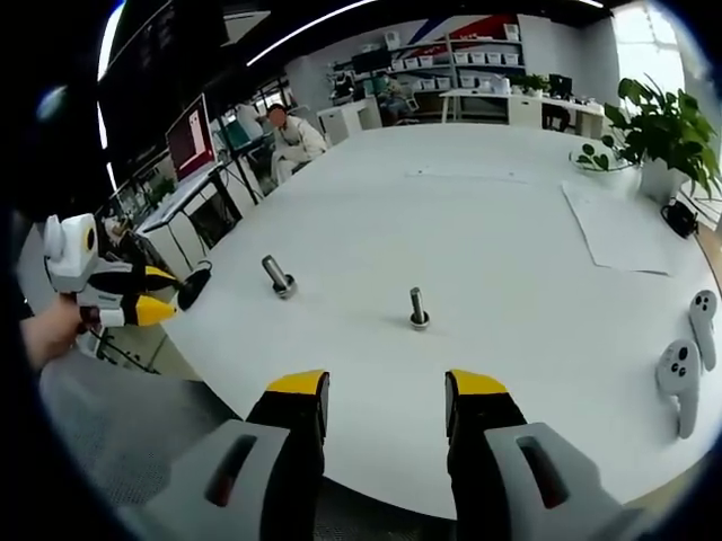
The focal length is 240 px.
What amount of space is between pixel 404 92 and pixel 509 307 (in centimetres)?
567.9

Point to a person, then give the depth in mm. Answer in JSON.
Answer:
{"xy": [288, 133], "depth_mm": 2106}

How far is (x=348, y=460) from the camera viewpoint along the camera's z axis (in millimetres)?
168

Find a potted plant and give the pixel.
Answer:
[660, 124]

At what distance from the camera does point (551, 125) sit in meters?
2.634

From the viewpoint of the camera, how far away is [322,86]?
4276 millimetres

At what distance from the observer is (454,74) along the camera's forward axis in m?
3.810

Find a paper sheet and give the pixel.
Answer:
(615, 231)

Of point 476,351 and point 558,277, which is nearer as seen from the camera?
point 476,351

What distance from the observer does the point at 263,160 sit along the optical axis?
2802 mm

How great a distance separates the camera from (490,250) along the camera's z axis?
0.313m

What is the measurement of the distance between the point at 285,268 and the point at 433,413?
1.067 feet

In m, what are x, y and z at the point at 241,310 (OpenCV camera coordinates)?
(-0.225, 0.069, 0.347)

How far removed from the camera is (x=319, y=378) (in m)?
0.093

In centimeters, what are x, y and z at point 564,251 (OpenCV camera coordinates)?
(27.7, -2.6, 27.4)

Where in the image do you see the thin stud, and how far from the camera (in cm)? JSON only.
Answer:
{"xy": [417, 308], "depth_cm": 23.4}

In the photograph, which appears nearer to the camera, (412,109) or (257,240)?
(257,240)

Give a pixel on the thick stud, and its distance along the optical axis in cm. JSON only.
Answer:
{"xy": [278, 276], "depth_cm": 32.2}

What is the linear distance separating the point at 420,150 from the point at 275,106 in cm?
210.8

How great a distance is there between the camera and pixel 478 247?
32.3 centimetres

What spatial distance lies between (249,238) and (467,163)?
57.7 centimetres

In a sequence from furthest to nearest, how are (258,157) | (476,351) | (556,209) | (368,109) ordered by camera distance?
1. (368,109)
2. (258,157)
3. (556,209)
4. (476,351)
